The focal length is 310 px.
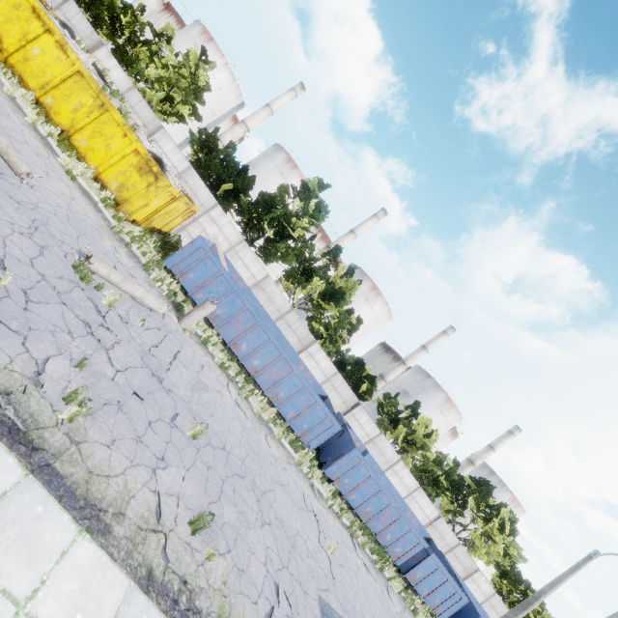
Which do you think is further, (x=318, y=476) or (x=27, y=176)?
(x=318, y=476)

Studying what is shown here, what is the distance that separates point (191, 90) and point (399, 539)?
1225 inches

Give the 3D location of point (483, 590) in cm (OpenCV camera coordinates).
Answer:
(1464, 2364, 2595)

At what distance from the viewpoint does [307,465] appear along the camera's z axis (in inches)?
586

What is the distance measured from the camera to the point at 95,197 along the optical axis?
1202cm

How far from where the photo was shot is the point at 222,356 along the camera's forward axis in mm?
13039

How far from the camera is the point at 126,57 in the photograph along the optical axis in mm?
20406

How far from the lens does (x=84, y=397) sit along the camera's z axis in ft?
16.9

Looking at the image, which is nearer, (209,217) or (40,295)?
(40,295)

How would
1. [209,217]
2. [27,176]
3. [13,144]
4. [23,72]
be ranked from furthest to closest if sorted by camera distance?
[209,217] → [23,72] → [13,144] → [27,176]

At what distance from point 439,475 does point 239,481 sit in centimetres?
2806

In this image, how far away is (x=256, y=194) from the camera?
49.4 metres

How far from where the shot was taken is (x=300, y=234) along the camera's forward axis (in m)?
23.7

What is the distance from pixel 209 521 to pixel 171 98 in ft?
80.0

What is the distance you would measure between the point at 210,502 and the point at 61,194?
1016 centimetres

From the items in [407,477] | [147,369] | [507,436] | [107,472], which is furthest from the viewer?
[507,436]

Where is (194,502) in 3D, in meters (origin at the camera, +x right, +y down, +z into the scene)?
(-2.33, 3.95, 6.30)

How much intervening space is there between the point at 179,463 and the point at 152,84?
102 feet

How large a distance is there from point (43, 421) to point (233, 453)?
548 centimetres

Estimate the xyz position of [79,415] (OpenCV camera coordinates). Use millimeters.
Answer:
(-3609, 1679, 4863)

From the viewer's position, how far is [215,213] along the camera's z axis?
822 inches

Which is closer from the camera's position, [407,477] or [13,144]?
[13,144]

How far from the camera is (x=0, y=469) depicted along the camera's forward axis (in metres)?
3.70
